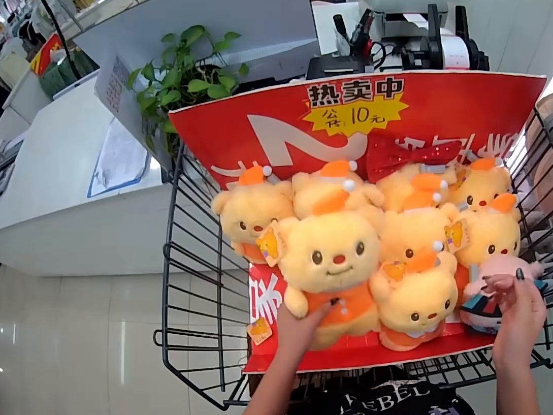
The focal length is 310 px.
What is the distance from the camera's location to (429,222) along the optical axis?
1.571 ft

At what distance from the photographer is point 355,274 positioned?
0.412 metres

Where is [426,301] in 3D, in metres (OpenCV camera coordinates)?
(0.228, 0.142, 0.425)

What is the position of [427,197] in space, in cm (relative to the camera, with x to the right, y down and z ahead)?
(25.3, -2.0, 48.7)

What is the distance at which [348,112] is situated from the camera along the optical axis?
43.2cm

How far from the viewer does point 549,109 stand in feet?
1.204

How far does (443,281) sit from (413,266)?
0.182ft

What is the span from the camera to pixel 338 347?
57.7 cm

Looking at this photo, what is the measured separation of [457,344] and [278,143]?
0.523 meters

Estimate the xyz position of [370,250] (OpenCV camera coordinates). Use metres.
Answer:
(0.128, 0.058, 0.413)

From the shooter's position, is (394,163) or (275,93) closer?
(275,93)

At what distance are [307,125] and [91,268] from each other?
3.348ft

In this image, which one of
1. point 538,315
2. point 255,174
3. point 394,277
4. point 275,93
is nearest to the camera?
point 538,315

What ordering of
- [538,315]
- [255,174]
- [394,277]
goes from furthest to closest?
[255,174]
[394,277]
[538,315]

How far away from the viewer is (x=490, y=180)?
493 millimetres

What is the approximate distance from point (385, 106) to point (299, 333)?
0.344 metres

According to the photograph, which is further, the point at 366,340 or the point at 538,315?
the point at 366,340

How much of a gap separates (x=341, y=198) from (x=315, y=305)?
15.3 cm

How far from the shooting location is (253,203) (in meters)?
0.553

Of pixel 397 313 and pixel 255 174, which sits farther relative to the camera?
pixel 255 174

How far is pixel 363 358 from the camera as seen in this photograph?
21.12 inches

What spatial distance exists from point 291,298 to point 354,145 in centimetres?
31.2

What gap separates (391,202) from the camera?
519mm
